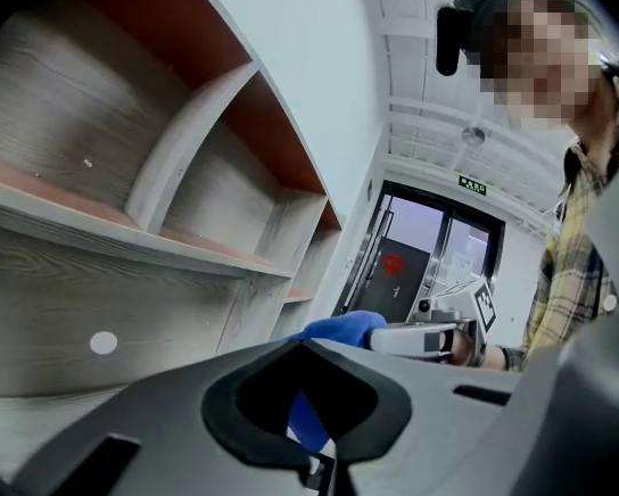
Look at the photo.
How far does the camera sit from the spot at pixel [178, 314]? 0.9 feet.
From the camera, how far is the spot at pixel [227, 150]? I'd say 0.9 feet.
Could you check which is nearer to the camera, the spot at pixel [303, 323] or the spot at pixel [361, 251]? Should be the spot at pixel [303, 323].
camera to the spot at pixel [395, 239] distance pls It's roughly 8.2 feet from the lens.
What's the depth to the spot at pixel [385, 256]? Looks like 9.0 feet.
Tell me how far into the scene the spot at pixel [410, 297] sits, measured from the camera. The spot at pixel [410, 297] sits about 8.1 feet away.
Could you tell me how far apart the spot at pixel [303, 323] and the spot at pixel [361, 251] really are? 6.4 feet
